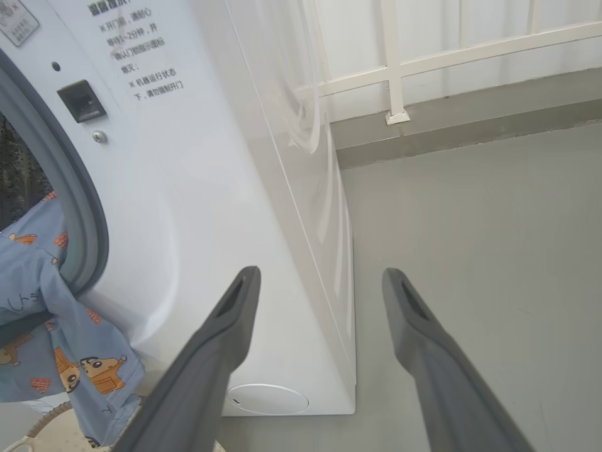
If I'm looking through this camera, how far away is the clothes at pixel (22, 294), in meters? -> 0.291
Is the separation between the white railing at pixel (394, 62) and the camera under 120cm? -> Yes.
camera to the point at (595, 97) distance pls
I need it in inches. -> 29.5
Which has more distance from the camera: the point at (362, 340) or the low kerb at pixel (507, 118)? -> low kerb at pixel (507, 118)
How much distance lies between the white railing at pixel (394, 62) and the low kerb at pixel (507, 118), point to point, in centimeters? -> 34.1
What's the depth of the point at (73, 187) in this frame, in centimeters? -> 22.1
